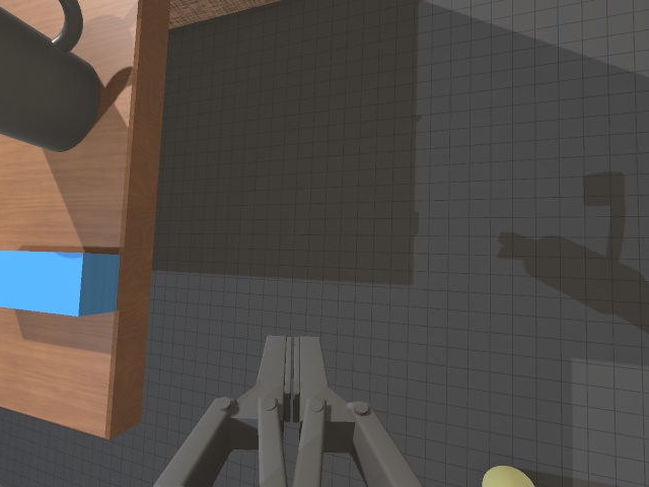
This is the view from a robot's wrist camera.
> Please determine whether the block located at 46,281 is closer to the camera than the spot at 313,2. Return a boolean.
True
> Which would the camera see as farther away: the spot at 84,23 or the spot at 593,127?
The spot at 593,127.
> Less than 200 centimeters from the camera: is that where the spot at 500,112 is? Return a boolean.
True
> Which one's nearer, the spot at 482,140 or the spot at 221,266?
The spot at 482,140.
